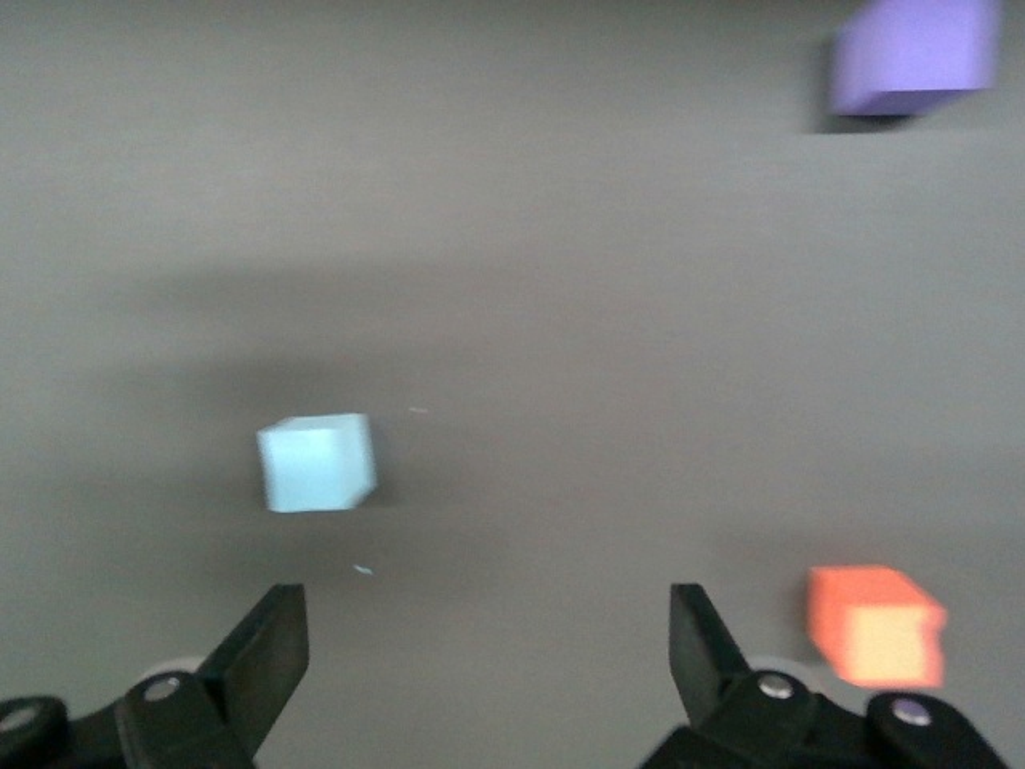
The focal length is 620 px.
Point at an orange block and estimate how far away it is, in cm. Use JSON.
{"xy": [873, 627], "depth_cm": 45.7}
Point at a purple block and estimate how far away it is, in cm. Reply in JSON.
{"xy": [913, 55], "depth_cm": 39.4}
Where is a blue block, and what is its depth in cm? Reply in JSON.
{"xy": [316, 463], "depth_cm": 45.0}
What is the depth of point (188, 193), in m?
0.492
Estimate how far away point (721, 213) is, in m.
0.470
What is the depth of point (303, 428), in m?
0.461
